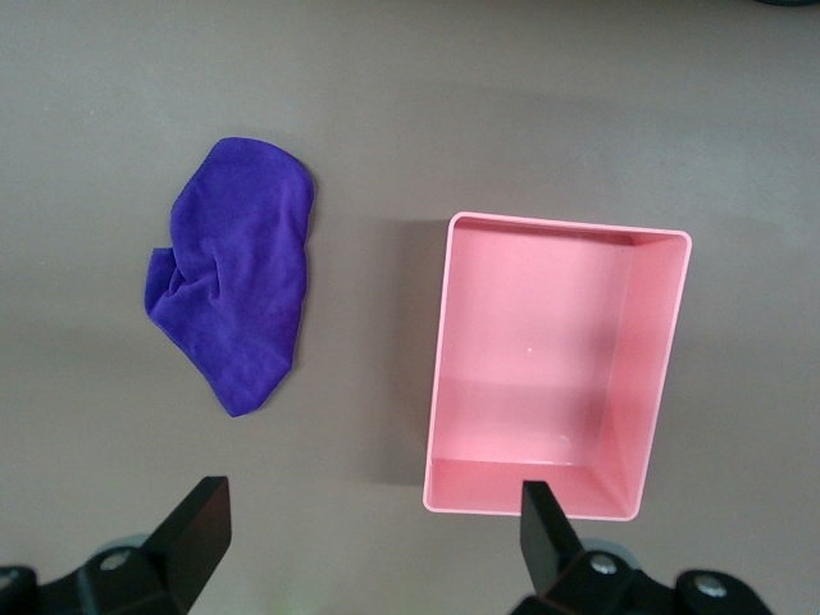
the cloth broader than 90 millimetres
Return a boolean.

True

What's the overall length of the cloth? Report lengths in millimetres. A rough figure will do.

Approximately 286 millimetres.

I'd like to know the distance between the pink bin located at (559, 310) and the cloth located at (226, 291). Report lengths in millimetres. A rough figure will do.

About 388 millimetres apart.

